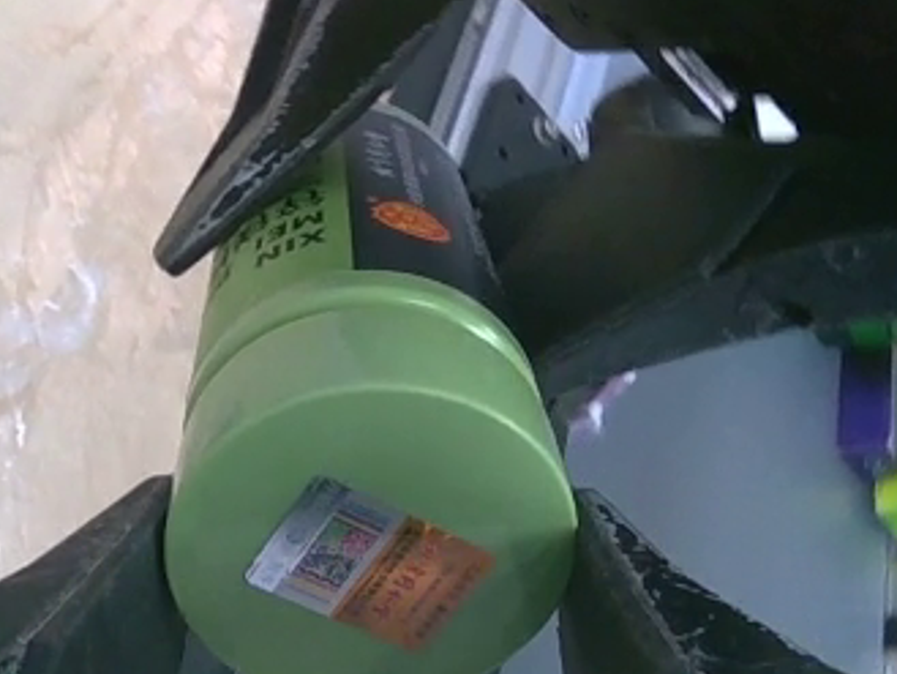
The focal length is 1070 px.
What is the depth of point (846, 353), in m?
0.811
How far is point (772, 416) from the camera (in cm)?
70.2
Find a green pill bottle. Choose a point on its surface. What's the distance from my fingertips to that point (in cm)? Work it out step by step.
Where the fingertips would meet: pixel (372, 501), depth ~ 14.8 cm
Green pill bottle: pixel (374, 519), depth ~ 12.5 cm
Forward = object depth - fingertip depth = 12.5 - 14.8 = -2.3 cm
Right of the fingertips ~ 0.1 cm
Down from the fingertips ~ -0.2 cm
Total distance = sqrt(forward**2 + right**2 + down**2) = sqrt((-2.3)**2 + 0.1**2 + (-0.2)**2) = 2.3 cm
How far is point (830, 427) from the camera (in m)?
0.771
